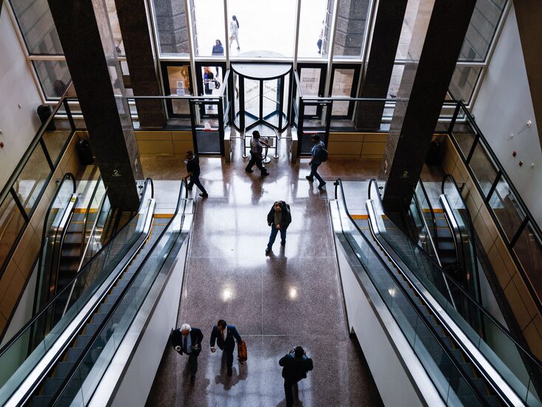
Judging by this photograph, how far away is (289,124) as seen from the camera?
41.7ft

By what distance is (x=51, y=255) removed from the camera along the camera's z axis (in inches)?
329

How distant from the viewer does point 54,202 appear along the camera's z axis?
8404mm

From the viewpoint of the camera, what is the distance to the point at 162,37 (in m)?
11.2

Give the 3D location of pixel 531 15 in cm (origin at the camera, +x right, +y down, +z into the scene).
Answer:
(193, -139, 313)

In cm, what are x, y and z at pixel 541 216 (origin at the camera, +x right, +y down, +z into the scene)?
(524, 24, 817)

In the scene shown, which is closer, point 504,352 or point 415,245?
point 504,352

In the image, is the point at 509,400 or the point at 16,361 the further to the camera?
the point at 16,361

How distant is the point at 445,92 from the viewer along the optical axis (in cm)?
728

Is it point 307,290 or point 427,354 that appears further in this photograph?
point 307,290

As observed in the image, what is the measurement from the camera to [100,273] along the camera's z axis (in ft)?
22.2

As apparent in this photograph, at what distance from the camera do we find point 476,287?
830cm

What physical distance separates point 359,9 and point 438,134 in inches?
150

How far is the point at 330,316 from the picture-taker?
733 cm

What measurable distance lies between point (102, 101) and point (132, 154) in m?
1.32

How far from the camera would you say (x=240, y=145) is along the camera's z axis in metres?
12.0

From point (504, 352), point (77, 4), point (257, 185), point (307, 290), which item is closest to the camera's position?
point (504, 352)

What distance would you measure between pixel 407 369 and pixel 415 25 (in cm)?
551

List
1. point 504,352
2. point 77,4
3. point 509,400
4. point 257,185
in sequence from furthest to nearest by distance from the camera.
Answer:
1. point 257,185
2. point 77,4
3. point 504,352
4. point 509,400

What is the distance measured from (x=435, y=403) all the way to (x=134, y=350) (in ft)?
10.9

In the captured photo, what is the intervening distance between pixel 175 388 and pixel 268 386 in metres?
1.33

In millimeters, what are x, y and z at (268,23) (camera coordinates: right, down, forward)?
(-56, -4893, 11733)

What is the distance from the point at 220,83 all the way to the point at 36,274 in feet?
22.9
